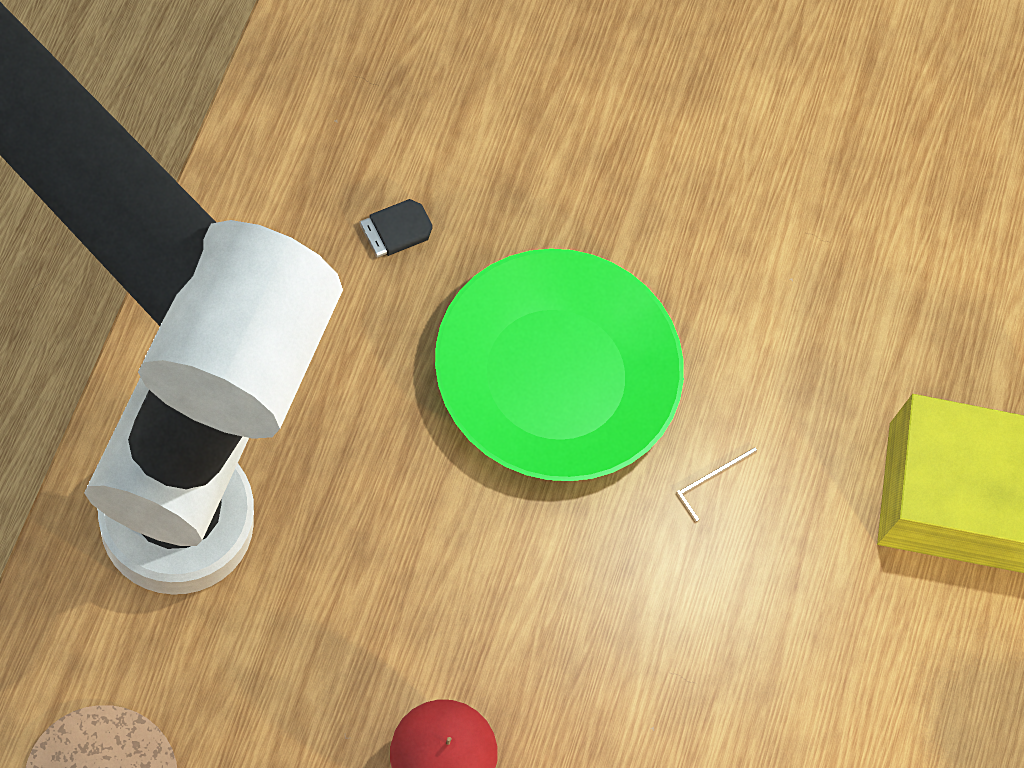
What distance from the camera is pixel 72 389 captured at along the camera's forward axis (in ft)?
7.852

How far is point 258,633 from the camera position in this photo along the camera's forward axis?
1397 millimetres

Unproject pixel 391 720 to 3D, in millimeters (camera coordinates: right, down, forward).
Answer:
(-76, 211, 1386)

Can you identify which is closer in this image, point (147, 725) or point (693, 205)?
point (147, 725)

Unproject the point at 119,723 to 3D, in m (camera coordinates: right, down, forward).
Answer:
(-0.242, 0.210, 1.362)

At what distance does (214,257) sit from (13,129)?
0.480 ft

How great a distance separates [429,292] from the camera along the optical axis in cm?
149.8

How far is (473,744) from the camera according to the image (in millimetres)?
1327

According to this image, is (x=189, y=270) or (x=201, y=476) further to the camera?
(x=201, y=476)

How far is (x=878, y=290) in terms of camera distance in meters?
1.536

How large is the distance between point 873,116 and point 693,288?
7.75 inches

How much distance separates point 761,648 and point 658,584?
0.257 feet

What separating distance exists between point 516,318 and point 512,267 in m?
0.035

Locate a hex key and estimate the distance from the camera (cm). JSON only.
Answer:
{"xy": [708, 477], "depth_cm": 146.7}

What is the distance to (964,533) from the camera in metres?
1.420

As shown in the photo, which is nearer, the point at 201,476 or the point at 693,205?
the point at 201,476

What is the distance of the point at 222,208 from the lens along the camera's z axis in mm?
1504

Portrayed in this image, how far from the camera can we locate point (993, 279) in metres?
1.550
